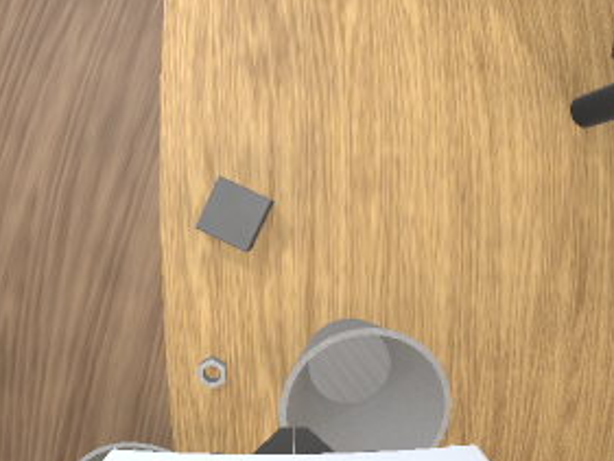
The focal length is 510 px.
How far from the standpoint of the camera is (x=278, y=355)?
0.950ft

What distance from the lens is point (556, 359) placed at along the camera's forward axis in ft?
0.964

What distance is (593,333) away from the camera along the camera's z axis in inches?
11.58

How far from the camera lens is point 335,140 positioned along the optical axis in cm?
28.8

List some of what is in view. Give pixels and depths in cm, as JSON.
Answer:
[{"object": "cup", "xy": [368, 389], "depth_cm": 28.7}, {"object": "block", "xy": [234, 215], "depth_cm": 25.7}, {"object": "nut", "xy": [213, 381], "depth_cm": 28.4}]

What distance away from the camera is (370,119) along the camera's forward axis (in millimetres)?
288

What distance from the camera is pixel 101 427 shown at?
28.9cm
